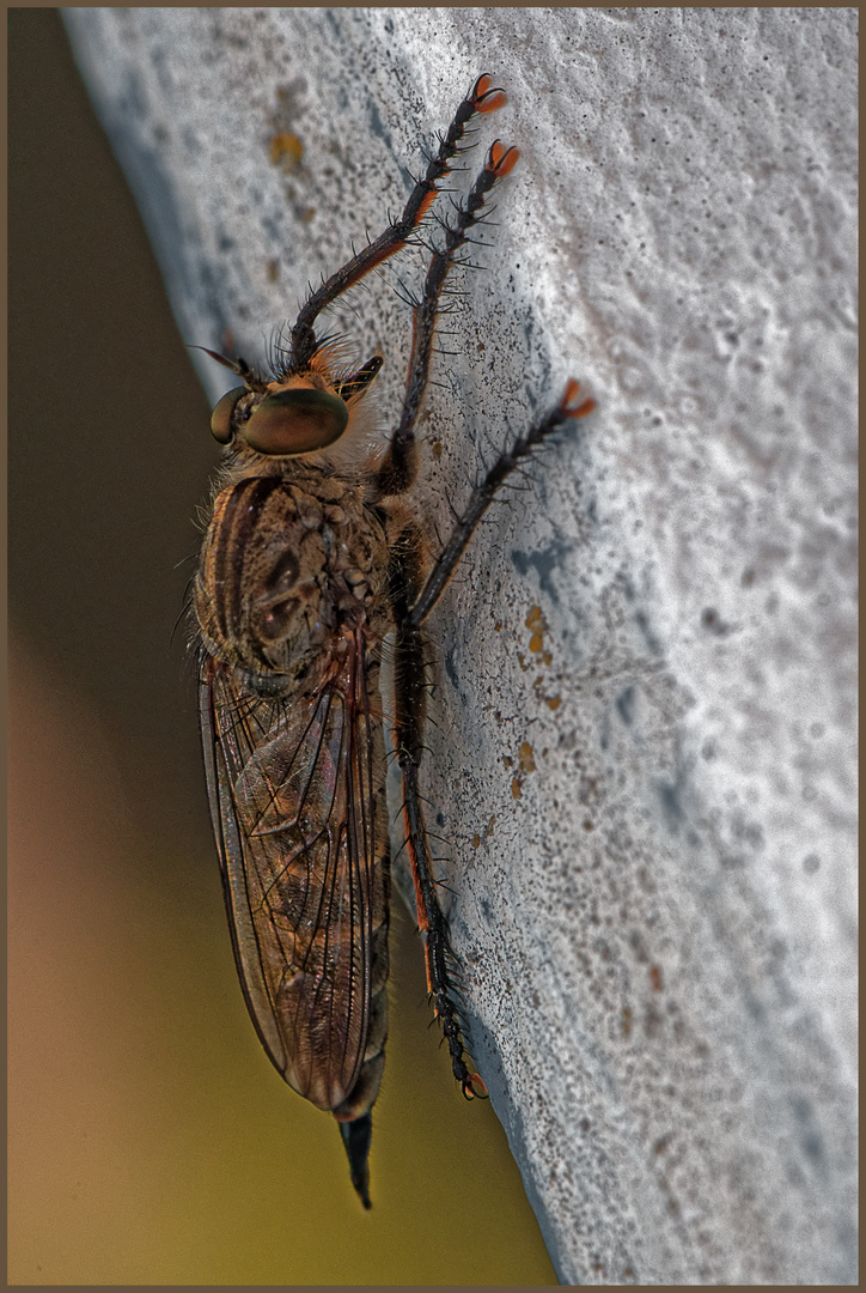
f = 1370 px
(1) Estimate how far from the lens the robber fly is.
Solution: 3.6 centimeters
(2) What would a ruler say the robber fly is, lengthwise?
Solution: 3.0 centimeters
